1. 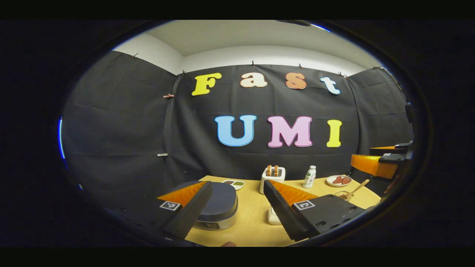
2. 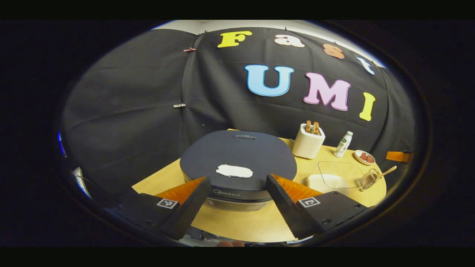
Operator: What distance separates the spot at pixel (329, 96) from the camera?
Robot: 24.1 in
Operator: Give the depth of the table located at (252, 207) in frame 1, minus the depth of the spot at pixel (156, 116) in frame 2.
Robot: -10.3 in
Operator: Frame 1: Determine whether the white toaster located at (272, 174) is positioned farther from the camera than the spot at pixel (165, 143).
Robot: No
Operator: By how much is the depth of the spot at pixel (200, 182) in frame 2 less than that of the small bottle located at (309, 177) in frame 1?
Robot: 19.3 in
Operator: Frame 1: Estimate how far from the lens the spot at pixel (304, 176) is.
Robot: 33.1 in
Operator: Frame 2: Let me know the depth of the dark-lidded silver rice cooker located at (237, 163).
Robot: 9.1 in
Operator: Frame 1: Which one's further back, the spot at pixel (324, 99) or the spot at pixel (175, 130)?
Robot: The spot at pixel (175, 130)
